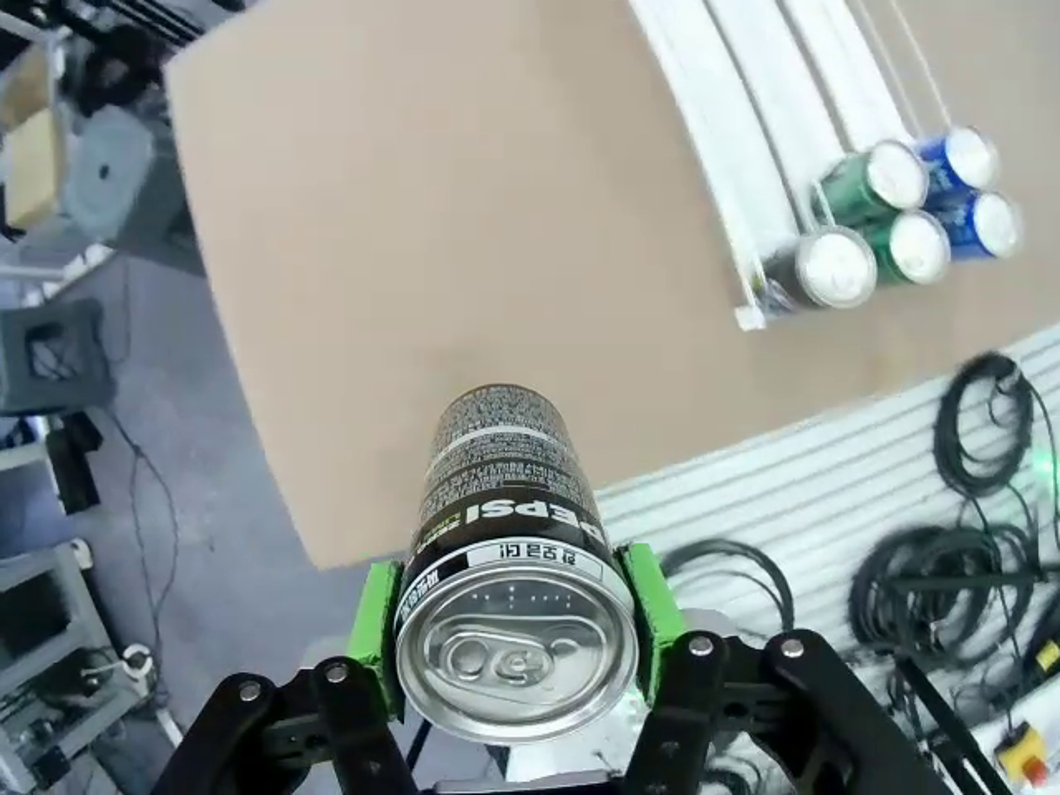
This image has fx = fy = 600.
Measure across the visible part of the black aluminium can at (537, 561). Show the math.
True span: about 4.7 cm
Edge pixels: (406, 568), (613, 558)
Span in pixels = sqrt((613 - 406)^2 + (568 - 558)^2) = 207 px
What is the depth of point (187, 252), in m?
1.243
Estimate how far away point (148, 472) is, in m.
1.595
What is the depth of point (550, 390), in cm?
53.0
